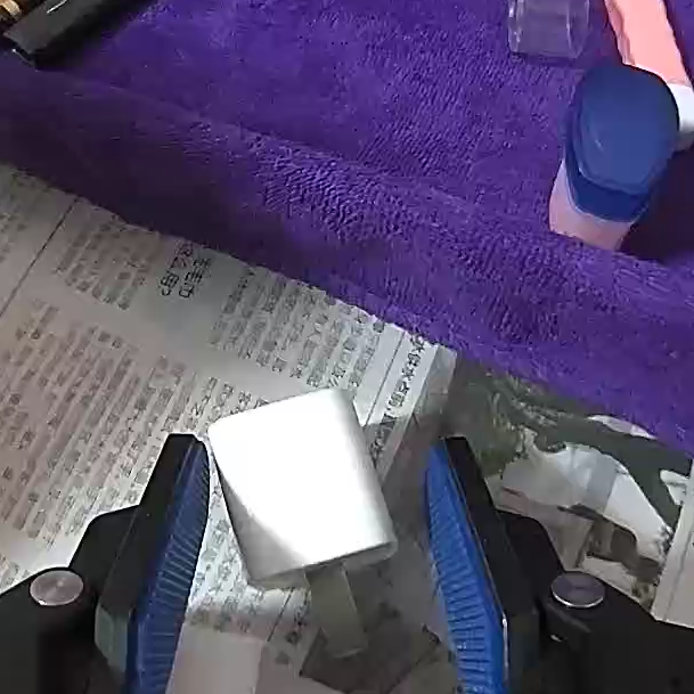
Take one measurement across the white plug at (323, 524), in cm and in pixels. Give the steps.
Physical size ≈ 2.4 cm
Edges: (240, 549), (385, 506)
Apparent size = sqrt((385 - 240)^2 + (549 - 506)^2) = 151 px
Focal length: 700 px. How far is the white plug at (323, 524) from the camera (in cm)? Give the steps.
Depth = focal length * physical size / apparent size = 700 * 2.4 / 151 = 11.1 cm
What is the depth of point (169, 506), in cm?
9.6
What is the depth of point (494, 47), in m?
0.183
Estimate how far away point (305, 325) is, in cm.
15.1
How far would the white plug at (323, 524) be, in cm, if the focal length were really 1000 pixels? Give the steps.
Depth = focal length * physical size / apparent size = 1000 * 2.4 / 151 = 15.9 cm
